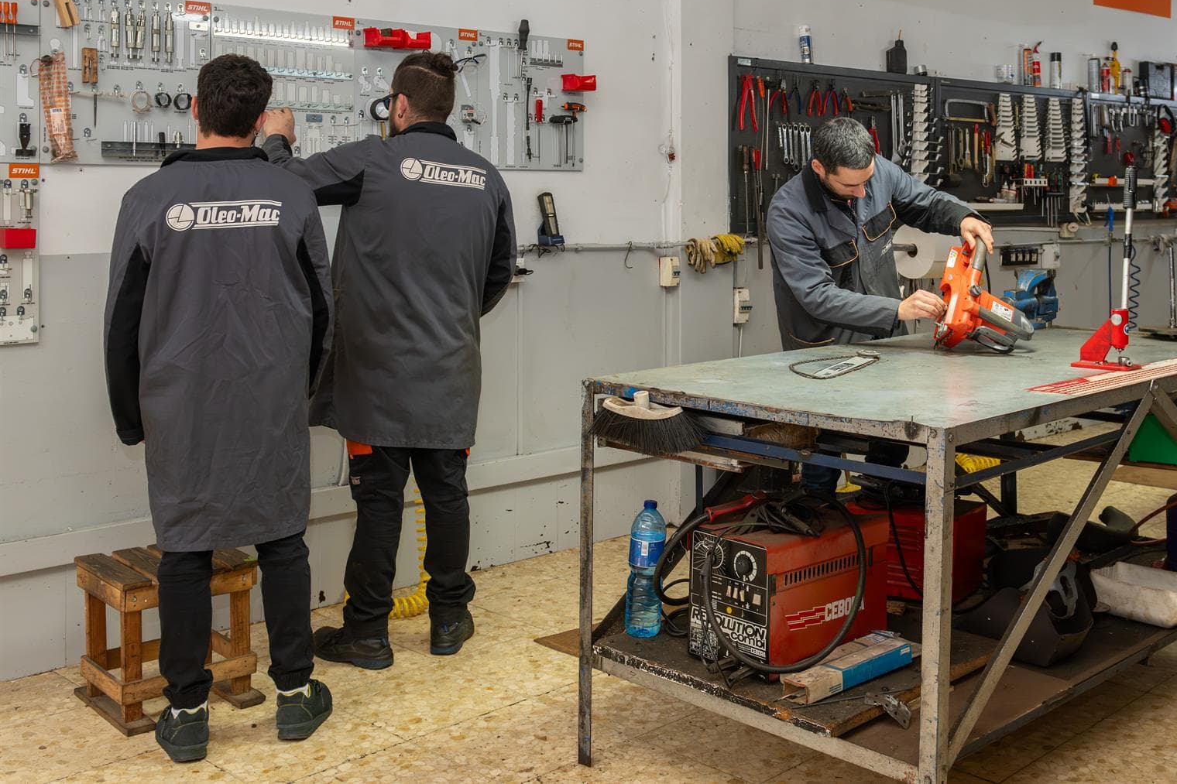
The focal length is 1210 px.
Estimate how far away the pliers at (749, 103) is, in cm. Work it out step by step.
Edges: (754, 75), (749, 130)
True span parallel to the image plane: about 22.1 cm
Span in pixels = sqrt((754 - 749)^2 + (130 - 75)^2) = 55 px
Depth = focal length * true span / span in pixels = 1210 * 22.1 / 55 = 486.2 cm
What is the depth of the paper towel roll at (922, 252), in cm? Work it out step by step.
Edges: (893, 243), (960, 243)
True span parallel to the image plane: about 27.0 cm
Span in pixels = 960 - 893 = 67 px
Depth = focal length * true span / span in pixels = 1210 * 27.0 / 67 = 487.6 cm
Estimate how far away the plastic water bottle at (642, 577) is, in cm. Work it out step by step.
Edges: (649, 499), (642, 637)
True span parallel to the image plane: about 30.9 cm
Span in pixels = sqrt((649 - 642)^2 + (637 - 499)^2) = 138 px
Depth = focal length * true span / span in pixels = 1210 * 30.9 / 138 = 270.9 cm
